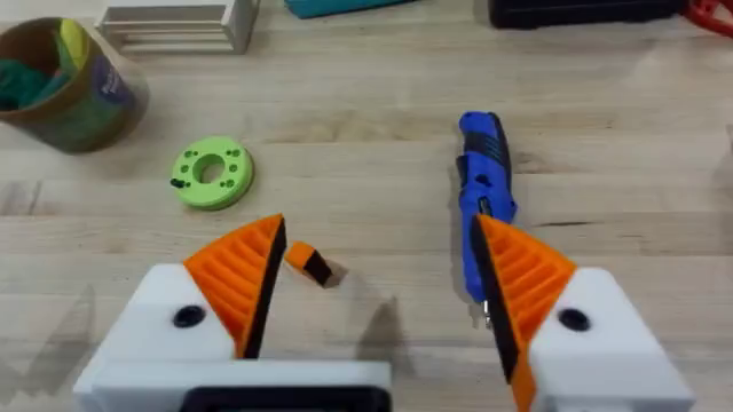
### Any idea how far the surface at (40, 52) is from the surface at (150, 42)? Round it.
approximately 5 inches

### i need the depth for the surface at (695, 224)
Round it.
approximately 16 inches

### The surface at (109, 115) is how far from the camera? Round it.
approximately 20 inches

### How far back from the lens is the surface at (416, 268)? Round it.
approximately 17 inches

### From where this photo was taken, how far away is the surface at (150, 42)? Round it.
approximately 22 inches

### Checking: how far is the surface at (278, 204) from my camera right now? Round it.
approximately 18 inches

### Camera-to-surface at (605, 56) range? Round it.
approximately 20 inches

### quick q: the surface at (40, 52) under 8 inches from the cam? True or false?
false

